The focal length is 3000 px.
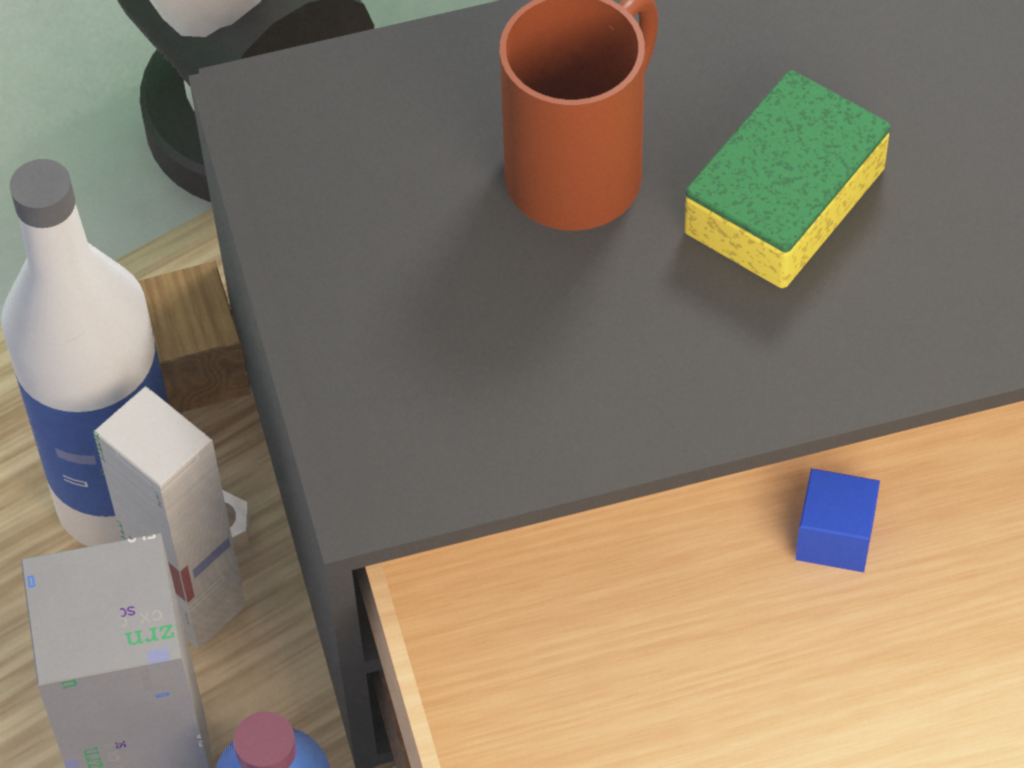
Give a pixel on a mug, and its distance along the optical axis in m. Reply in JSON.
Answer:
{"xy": [581, 139], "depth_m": 1.476}

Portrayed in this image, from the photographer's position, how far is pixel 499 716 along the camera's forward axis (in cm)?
151.0

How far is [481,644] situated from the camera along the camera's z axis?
1.532m

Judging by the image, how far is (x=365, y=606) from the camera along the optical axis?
1547 mm

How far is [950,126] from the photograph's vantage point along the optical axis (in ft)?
5.154

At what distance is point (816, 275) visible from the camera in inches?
59.92

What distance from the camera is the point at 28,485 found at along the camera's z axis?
1.735 meters

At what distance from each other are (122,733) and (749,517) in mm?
342

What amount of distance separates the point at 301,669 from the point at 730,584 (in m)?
0.264

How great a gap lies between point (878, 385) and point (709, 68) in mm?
215

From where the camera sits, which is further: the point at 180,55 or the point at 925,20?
the point at 180,55

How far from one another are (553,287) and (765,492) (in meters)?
0.164

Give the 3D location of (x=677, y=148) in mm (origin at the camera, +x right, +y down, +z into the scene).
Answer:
(86, -123, 1567)

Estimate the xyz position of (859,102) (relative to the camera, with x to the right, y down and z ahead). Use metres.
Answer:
(0.183, -0.148, 1.581)

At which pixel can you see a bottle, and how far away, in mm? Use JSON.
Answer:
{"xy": [73, 346], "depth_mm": 1543}

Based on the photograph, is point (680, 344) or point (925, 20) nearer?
point (680, 344)

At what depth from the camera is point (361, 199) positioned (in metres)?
1.554

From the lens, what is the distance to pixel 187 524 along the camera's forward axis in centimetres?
157.2
